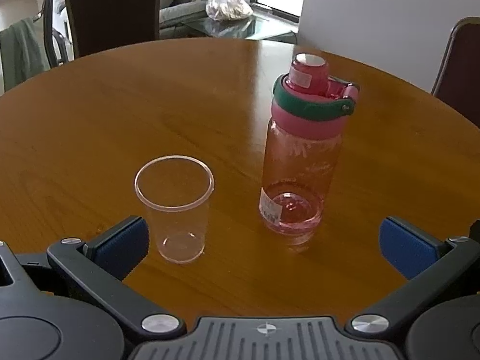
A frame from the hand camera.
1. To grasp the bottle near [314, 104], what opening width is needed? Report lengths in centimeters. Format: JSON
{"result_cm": 7.0}
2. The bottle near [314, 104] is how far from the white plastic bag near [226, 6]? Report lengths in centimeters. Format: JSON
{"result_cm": 175.3}
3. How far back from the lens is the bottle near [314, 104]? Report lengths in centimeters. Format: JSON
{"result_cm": 29.9}
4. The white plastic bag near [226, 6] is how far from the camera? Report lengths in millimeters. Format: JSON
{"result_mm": 1897}
